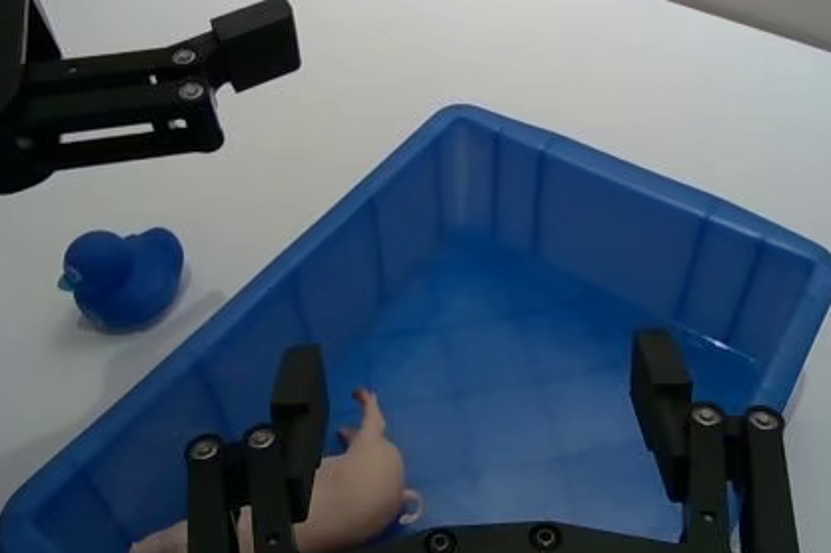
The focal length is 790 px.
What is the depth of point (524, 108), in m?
0.48
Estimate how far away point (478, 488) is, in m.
0.30
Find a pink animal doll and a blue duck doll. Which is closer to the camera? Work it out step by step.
Pink animal doll: at (344, 500), depth ≈ 26.2 cm
Blue duck doll: at (126, 276), depth ≈ 34.5 cm
Compare the depths: 26.2 < 34.5
Closer to the camera: pink animal doll
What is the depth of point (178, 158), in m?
0.45
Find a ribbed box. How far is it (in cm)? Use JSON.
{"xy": [640, 182], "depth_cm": 32.1}
